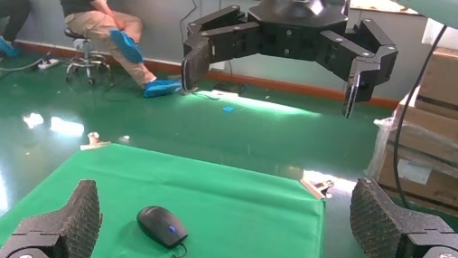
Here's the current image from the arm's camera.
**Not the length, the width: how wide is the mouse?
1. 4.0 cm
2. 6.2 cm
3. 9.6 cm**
2. 6.2 cm

